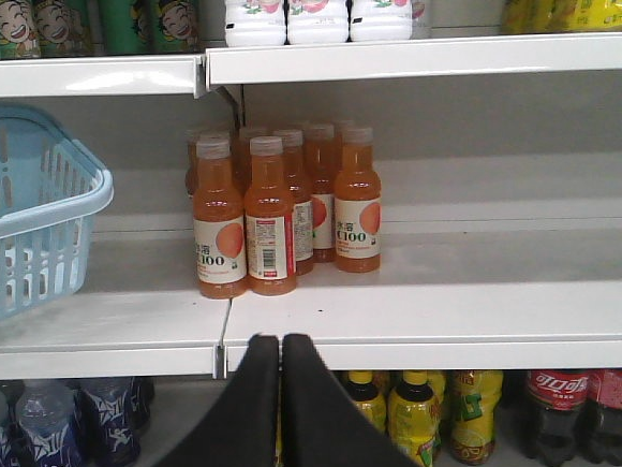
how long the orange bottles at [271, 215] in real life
19.7 cm
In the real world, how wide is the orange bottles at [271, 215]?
5.9 cm
